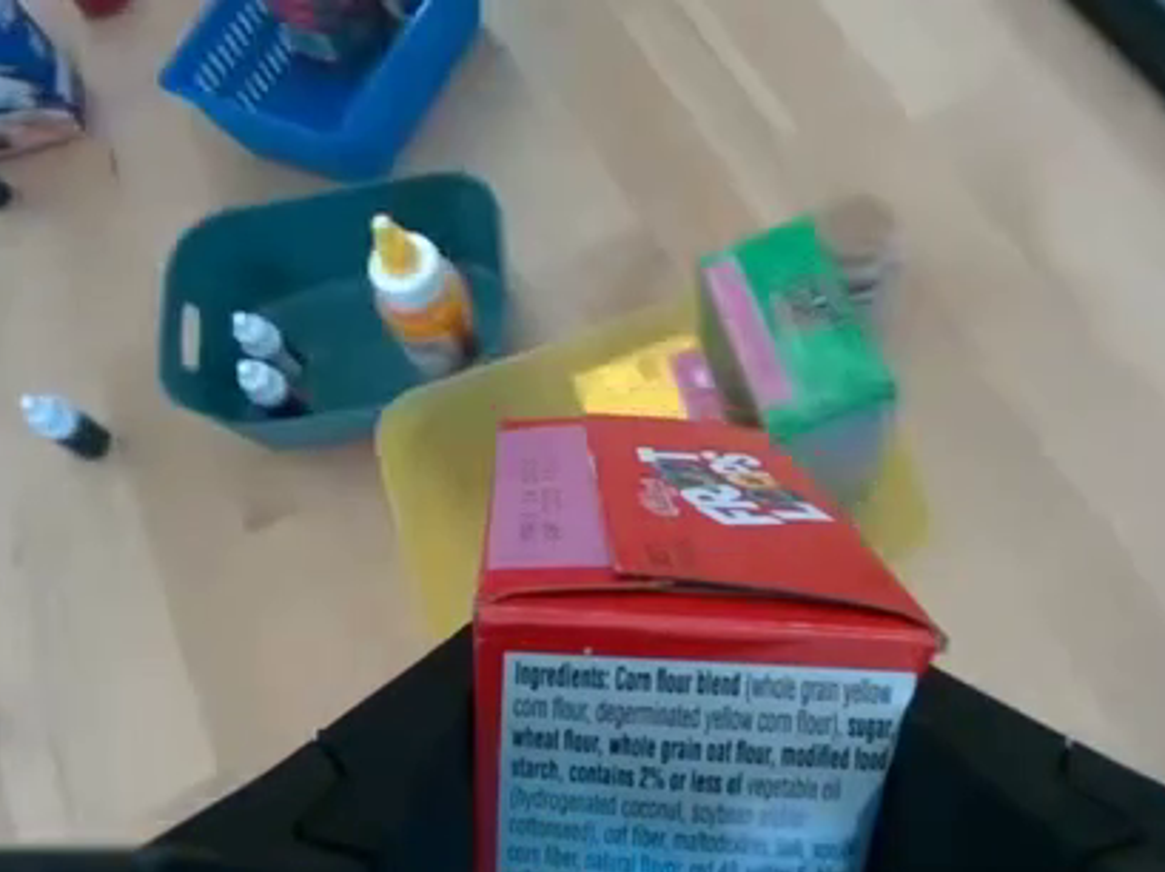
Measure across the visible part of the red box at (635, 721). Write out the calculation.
Actual size ≈ 3.9 cm
Endpoints: (473, 720), (900, 723)
Size in pixels = sqrt((900 - 473)^2 + (723 - 720)^2) = 427 px
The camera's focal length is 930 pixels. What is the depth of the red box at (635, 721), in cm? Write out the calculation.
Distance = focal length * actual size / size in pixels = 930 * 3.9 / 427 = 8.5 cm
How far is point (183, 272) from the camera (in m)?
0.420
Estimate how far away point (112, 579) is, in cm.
43.3
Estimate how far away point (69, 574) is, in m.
0.437
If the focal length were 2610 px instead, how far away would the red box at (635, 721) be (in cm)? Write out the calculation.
Distance = focal length * actual size / size in pixels = 2610 * 3.9 / 427 = 23.8 cm
